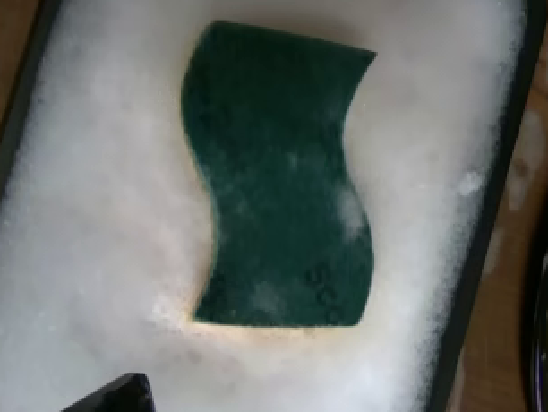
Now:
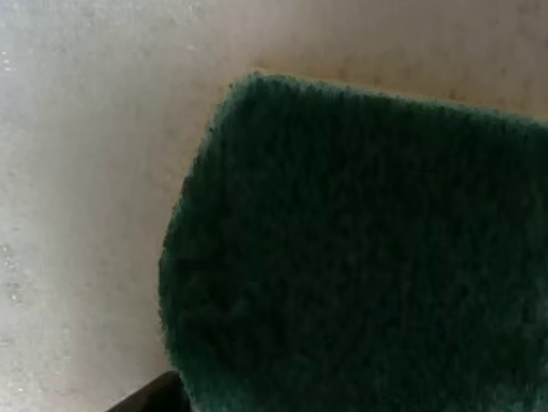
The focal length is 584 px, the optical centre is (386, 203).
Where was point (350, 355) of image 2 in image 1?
[258, 129]
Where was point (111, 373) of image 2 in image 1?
[161, 138]
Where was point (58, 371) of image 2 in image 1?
[139, 136]
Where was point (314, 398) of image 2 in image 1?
[244, 147]
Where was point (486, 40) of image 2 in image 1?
[305, 20]
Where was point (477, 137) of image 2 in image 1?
[302, 48]
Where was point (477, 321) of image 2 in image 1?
[306, 117]
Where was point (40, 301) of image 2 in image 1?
[134, 106]
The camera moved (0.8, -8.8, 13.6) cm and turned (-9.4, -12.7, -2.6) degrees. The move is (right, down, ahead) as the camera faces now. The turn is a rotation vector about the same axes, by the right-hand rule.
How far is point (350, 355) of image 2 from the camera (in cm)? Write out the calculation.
Match in image 1: (258, 129)
Lens distortion: small
Corrected for the turn = (258, 129) rotated by (9.4, 12.7, 2.6) degrees = (393, 28)
Parallax in y = 28 − 355 = -327 px
Pixels from centre = 28 − 203 = -175 px
Depth = (focal length × move down − pixels from centre × move ahead) / parallax = (584 × (-8.8) − (-175) × 13.6) / (-327) = (-5139.2 − (-2380)) / (-327) = -2759.2 / (-327) = 8.4 cm
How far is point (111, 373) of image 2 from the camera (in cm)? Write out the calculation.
Match in image 1: (161, 138)
Lens distortion: small
Corrected for the turn = (161, 138) rotated by (9.4, 12.7, 2.6) degrees = (301, 38)
Parallax in y = 38 − 373 = -335 px
Pixels from centre = 38 − 203 = -165 px
Depth = (focal length × move down − pixels from centre × move ahead) / parallax = (584 × (-8.8) − (-165) × 13.6) / (-335) = (-5139.2 − (-2244)) / (-335) = -2895.2 / (-335) = 8.6 cm
